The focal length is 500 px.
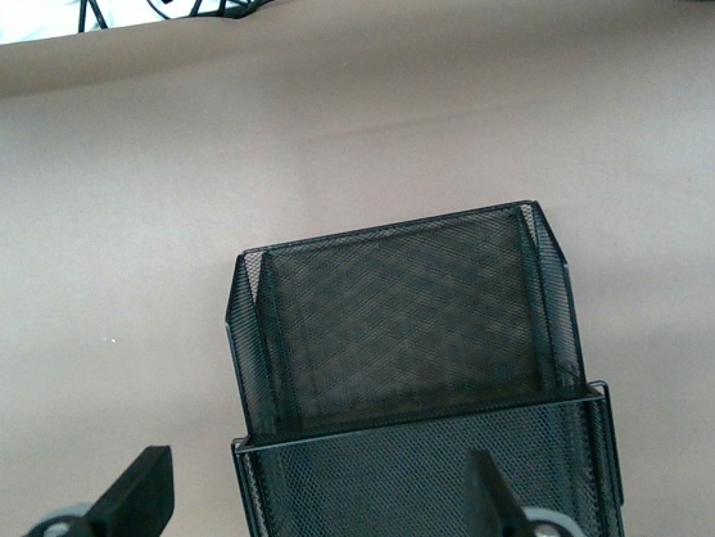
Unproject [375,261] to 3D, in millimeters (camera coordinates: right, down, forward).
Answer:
(17, -6, 468)

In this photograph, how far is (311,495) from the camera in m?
0.452

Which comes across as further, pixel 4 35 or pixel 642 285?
pixel 4 35

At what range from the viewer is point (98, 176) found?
0.488 meters

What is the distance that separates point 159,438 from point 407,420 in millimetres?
301

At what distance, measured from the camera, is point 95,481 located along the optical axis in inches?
19.93

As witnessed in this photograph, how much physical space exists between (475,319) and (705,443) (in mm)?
244

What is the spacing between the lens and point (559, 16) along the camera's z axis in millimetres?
446

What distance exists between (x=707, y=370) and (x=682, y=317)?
0.055m

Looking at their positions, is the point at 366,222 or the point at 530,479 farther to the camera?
the point at 366,222

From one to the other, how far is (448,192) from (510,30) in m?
0.154

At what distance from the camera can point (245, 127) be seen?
47.4 centimetres

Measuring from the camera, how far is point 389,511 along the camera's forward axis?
0.455 meters

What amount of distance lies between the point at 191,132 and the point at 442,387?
34.1 centimetres

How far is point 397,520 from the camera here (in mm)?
455

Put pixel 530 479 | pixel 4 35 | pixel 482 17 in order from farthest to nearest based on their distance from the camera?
1. pixel 4 35
2. pixel 482 17
3. pixel 530 479

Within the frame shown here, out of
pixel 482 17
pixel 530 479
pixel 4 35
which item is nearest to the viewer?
pixel 530 479

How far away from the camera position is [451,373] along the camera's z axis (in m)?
0.468

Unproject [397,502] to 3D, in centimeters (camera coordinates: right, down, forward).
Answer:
(3.7, 21.7, 45.3)

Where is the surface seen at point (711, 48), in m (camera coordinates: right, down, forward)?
(0.311, -0.193, 0.438)

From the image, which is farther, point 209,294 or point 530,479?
point 209,294

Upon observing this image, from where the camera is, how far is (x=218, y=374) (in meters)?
0.490

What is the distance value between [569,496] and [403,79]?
38.8 centimetres
